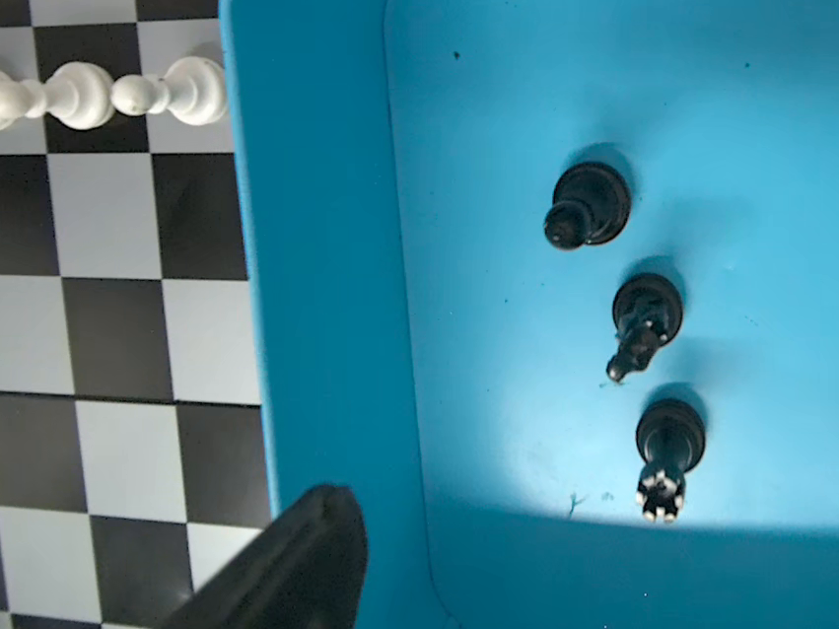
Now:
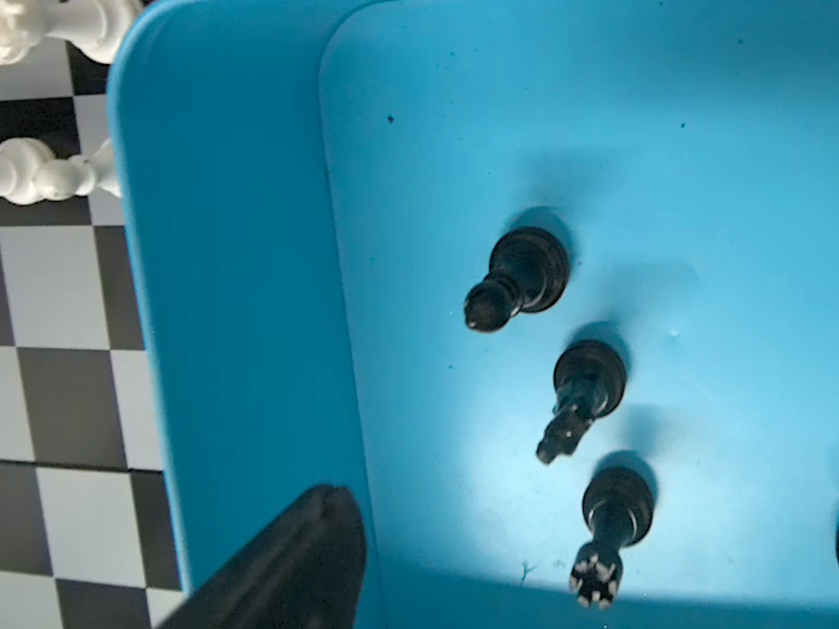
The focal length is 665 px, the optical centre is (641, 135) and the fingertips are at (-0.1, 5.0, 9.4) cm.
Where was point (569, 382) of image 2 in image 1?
[633, 309]
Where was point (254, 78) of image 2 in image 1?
[337, 1]
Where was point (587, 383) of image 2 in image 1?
[651, 308]
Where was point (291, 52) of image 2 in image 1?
out of view
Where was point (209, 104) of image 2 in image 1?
[302, 19]
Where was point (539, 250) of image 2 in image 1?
[606, 182]
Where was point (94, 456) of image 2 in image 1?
[139, 389]
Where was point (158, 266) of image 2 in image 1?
[263, 176]
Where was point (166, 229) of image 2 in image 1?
[268, 133]
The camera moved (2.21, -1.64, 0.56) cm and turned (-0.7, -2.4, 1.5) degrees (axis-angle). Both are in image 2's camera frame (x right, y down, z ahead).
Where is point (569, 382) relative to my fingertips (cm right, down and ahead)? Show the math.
In image 1: (633, 309)
Lens distortion: small
Without the rotation = (633, 309) rotated by (0.7, 2.4, -1.5) degrees = (665, 300)
Shift in x = 665 − 569 = 96 px
Pixels from centre = 665 − 641 = 24 px
Depth = (focal length × move right − pixels from centre × move ahead) / shift = (665 × 2.21 − 24 × 0.56) / 96 = (1469.65 − 13.44) / 96 = 1456.21 / 96 = 15.2 cm
Right of the camera ≈ -1.6 cm
Down from the camera ≈ 5.3 cm
Offset = (right, down, depth) − fingertips = (-1.6, 5.3, 15.2) − (-0.1, 5.0, 9.4) = (-1.5, 0.3, 5.8) cm
If I closed now, would that point be between the fingertips? no
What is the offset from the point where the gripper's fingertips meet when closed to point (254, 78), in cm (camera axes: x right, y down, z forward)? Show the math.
In image 1: (337, 1)
Lens distortion: small
Without the rotation = (337, 1) rotated by (0.7, 2.4, -1.5) degrees = (366, 3)
Shift in x = 366 − 254 = 112 px
Pixels from centre = 366 − 641 = -275 px
Depth = (focal length × move right − pixels from centre × move ahead) / shift = (665 × 2.21 − (-275) × 0.56) / 112 = (1469.65 − (-154)) / 112 = 1623.65 / 112 = 14.5 cm
Right of the camera = (x − centre x) × depth / focal length = (254 − 641) × 14.5 / 665 = -8.4 cm
Down from the camera = (y − centre y) × depth / focal length = (78 − 135) × 14.5 / 665 = -1.2 cm
Offset = (right, down, depth) − fingertips = (-8.4, -1.2, 14.5) − (-0.1, 5.0, 9.4) = (-8.3, -6.2, 5.1) cm
If I closed now, would that point be between the fingertips? no
